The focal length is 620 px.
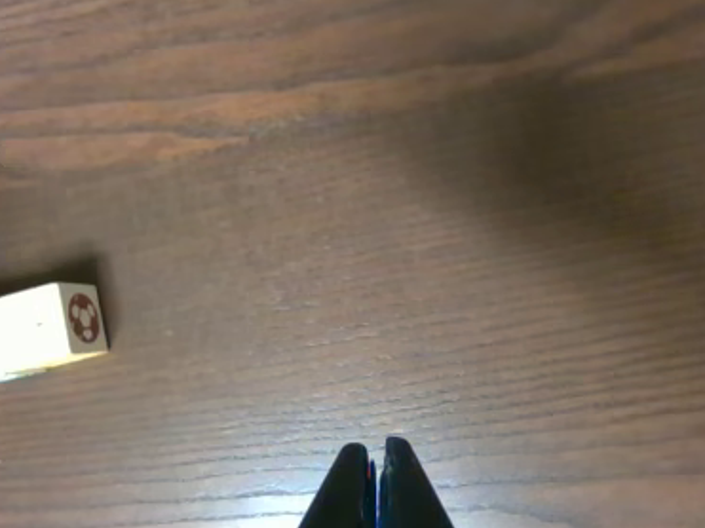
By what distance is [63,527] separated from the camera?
0.881 ft

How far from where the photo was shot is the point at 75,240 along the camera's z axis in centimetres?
28.0

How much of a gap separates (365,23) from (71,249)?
0.543 feet

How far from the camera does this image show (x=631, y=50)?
0.250 m

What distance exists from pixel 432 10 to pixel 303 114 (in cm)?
7.1

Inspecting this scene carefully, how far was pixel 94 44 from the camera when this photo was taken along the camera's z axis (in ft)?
0.944

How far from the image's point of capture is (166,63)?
28.1cm

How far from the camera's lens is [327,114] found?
267mm

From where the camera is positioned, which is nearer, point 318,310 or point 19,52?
point 318,310

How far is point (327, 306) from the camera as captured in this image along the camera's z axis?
25.9 centimetres

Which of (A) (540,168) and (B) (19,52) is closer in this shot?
(A) (540,168)

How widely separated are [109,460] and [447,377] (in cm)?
15.0

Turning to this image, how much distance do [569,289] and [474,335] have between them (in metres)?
0.042

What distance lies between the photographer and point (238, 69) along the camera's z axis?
276 millimetres

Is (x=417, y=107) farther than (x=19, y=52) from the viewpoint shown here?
No

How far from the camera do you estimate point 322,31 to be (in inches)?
10.68

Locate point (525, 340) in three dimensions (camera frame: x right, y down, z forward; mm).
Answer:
(69, 31, 246)

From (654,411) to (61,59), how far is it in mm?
300

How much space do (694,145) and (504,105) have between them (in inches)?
3.02

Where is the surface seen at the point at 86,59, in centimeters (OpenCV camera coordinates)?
(-12.3, -9.5, 28.8)

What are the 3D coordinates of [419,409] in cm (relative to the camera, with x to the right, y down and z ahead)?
(2.7, 5.9, 25.0)
